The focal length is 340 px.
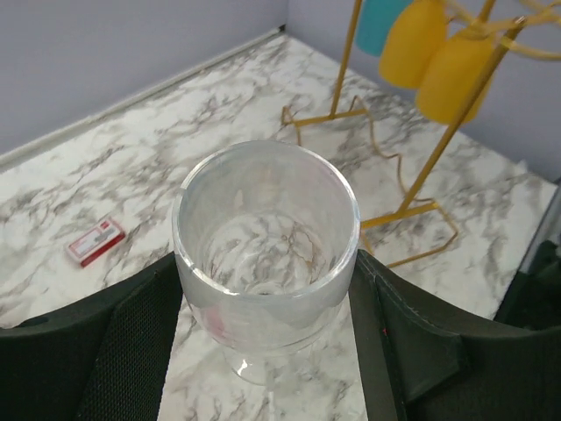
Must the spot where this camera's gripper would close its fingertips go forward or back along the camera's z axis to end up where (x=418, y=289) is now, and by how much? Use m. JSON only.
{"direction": "back", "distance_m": 0.052}

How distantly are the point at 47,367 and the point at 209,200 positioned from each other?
0.074 m

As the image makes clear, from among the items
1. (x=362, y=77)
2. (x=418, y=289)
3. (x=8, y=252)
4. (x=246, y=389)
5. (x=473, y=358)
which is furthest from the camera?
(x=362, y=77)

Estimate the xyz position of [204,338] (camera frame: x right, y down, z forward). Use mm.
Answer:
(-99, 154, 430)

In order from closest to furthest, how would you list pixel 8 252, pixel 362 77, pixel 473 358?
1. pixel 473 358
2. pixel 8 252
3. pixel 362 77

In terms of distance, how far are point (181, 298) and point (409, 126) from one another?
68.6cm

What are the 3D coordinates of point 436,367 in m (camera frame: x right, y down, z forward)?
(0.030, 0.029, 0.066)

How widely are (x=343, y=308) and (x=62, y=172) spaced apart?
19.29 inches

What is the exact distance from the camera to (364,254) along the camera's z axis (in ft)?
0.440

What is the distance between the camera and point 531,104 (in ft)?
2.145

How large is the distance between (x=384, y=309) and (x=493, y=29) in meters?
0.286

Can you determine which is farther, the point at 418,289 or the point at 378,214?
the point at 378,214

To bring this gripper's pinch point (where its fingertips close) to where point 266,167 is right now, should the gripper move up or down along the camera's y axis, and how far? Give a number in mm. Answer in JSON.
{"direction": "up", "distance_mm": 36}

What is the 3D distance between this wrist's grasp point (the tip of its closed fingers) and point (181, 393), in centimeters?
32.6

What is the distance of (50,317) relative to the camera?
0.078m

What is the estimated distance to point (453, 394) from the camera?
0.063 m

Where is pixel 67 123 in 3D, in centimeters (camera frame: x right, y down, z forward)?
(-39.3, -16.7, 62.0)

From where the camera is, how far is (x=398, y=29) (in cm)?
44.0

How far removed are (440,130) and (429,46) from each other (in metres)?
0.328

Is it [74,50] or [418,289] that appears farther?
[74,50]

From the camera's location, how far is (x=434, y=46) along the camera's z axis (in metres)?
0.428

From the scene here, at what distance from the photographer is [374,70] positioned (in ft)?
2.676

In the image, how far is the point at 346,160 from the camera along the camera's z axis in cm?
63.8

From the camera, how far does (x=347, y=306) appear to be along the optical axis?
0.475 meters

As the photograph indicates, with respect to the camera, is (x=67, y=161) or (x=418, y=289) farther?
(x=67, y=161)

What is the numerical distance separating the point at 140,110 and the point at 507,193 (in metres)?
0.711

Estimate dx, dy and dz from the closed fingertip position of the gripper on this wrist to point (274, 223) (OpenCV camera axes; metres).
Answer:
(0.003, -0.015, 0.006)
